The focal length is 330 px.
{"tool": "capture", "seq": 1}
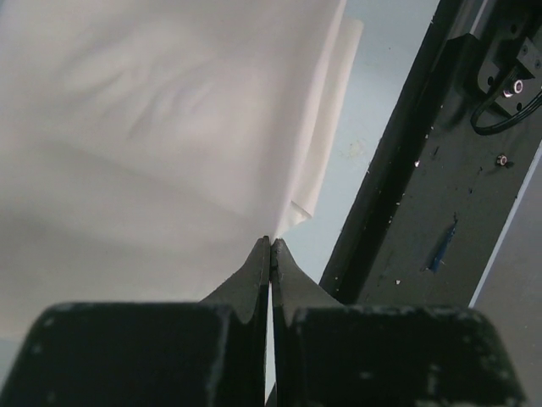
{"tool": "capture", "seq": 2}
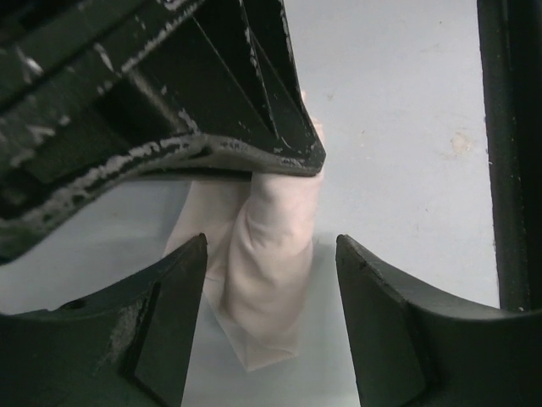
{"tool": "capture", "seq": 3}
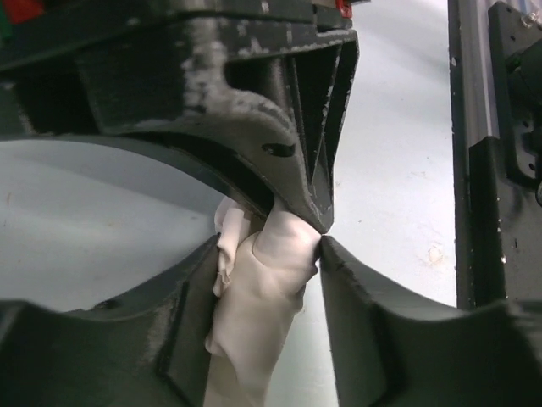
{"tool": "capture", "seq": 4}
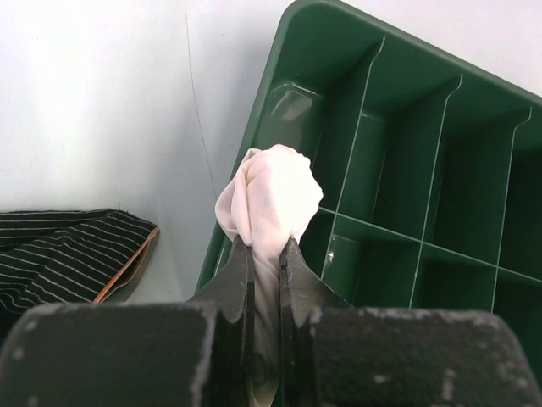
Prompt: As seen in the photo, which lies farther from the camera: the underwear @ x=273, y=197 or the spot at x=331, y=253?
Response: I'd go with the spot at x=331, y=253.

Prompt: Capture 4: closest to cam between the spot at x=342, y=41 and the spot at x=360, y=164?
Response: It's the spot at x=342, y=41.

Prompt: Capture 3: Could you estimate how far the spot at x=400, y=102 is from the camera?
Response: Around 9.2 inches.

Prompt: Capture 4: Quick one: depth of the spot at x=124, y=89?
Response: That's 9.3 inches.

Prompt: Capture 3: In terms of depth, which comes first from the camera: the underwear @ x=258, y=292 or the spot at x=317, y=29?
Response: The spot at x=317, y=29 is closer.

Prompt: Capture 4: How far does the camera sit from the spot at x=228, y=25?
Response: I'd say 10.3 inches.

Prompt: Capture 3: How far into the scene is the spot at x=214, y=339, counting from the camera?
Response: Roughly 4.7 inches.

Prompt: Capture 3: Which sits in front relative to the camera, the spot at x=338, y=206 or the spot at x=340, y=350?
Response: That's the spot at x=340, y=350.

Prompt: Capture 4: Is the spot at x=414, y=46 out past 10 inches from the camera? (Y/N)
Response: N

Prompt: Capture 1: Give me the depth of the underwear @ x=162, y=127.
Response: The camera is 6.5 inches from the underwear @ x=162, y=127.

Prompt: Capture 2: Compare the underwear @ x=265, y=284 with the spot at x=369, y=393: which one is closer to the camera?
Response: The closer one is the spot at x=369, y=393.

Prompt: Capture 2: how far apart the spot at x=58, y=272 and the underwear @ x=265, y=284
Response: Around 3.7 inches, point to point.

